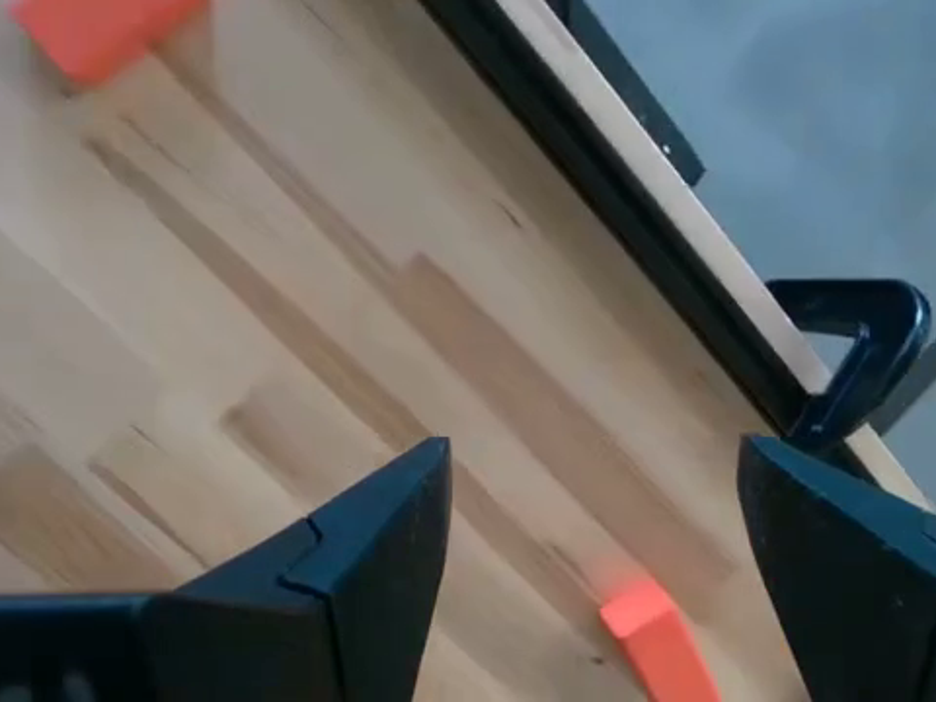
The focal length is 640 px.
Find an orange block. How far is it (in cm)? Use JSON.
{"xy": [640, 615], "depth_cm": 29.5}
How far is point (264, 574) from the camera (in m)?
0.06
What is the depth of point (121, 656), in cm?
3.6
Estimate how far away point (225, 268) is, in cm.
26.2
